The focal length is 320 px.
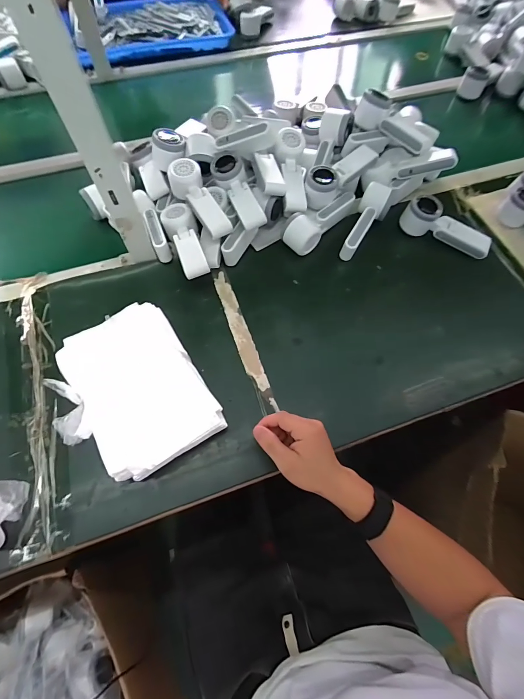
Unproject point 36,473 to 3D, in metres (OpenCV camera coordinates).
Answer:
(-0.300, 0.164, 0.431)

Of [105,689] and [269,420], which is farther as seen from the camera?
[105,689]

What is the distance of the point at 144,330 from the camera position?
48.3 cm

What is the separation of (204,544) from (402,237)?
2.258 ft

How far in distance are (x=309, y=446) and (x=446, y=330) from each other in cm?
51.3

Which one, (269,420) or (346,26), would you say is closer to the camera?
(269,420)

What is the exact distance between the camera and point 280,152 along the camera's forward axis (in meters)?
0.601

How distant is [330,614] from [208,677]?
20.6 cm

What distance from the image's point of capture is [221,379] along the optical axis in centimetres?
49.7

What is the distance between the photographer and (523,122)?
80.3 cm

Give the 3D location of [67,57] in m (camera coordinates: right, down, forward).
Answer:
(-0.208, -0.311, 0.346)

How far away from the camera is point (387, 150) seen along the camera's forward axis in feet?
2.193

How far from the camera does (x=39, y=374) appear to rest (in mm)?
487

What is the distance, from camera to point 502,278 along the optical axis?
59.3cm

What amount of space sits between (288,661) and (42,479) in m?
0.408

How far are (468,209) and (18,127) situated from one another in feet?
4.076

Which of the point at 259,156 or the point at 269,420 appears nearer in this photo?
the point at 269,420

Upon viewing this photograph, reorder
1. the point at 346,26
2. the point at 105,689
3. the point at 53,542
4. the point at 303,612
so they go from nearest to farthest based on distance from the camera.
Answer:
the point at 53,542
the point at 303,612
the point at 105,689
the point at 346,26

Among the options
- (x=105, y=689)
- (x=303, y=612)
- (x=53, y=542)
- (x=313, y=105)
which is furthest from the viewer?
(x=313, y=105)

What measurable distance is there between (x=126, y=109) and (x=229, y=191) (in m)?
0.781

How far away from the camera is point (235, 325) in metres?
0.535

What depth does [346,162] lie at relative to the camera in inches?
24.01

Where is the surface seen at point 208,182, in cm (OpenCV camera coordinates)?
(-10.4, -32.3, 62.9)
